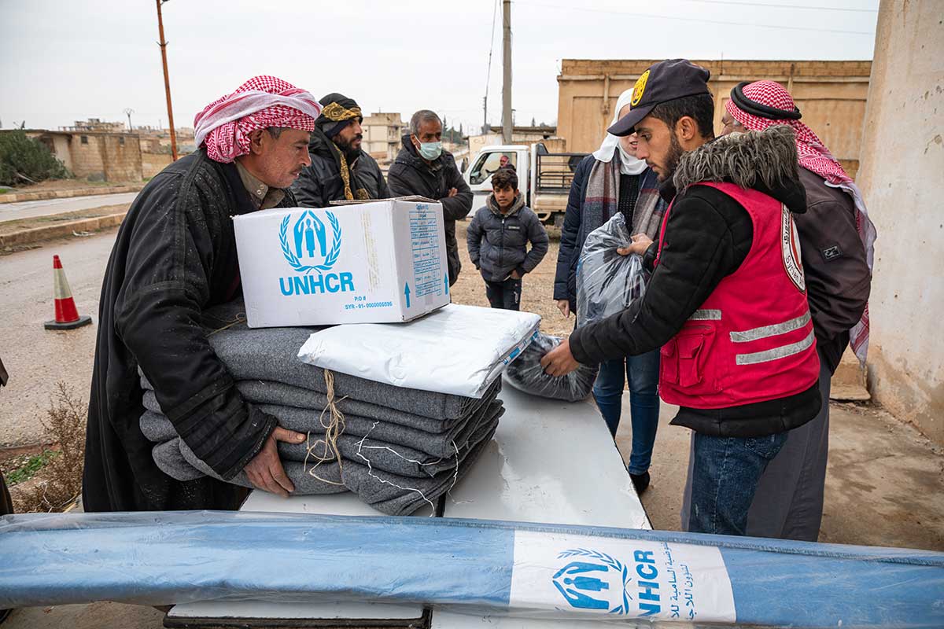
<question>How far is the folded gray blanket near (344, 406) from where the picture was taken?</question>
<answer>141.0 cm</answer>
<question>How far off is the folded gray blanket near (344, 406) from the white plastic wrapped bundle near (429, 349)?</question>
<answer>21.0 cm</answer>
